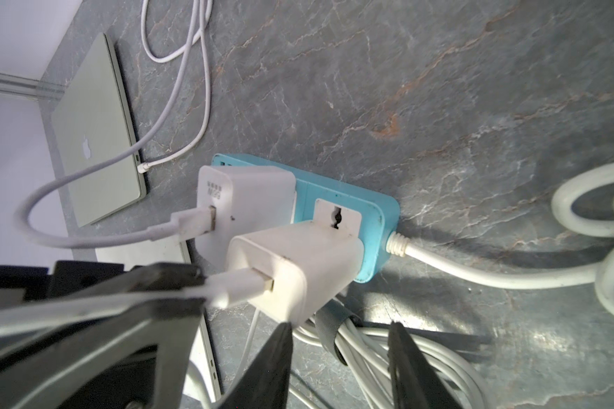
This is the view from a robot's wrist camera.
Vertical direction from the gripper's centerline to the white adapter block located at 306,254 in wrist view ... Up
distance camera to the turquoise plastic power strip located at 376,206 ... 13.2 cm
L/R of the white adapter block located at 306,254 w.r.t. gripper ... Left
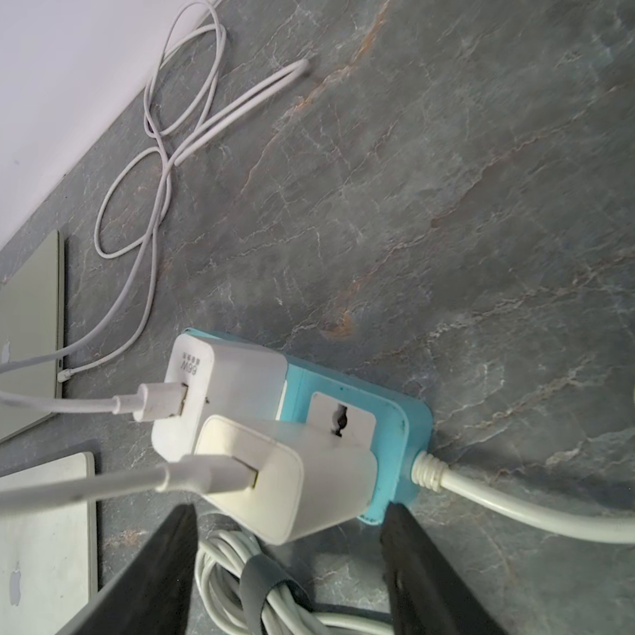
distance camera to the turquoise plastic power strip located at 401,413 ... 15.1 cm
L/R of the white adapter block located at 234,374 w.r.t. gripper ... Left
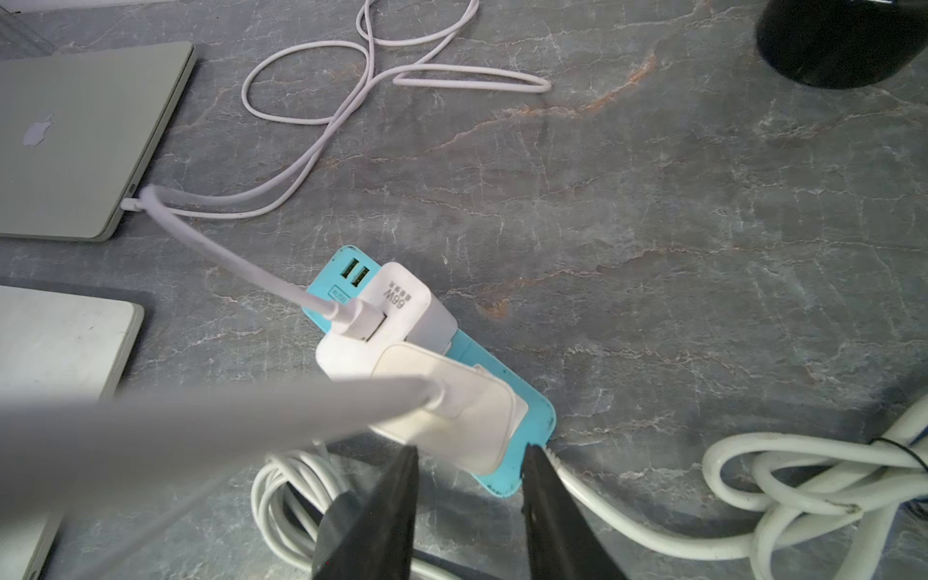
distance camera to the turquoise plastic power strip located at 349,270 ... 19.9 cm
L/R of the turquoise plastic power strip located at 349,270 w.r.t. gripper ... Left
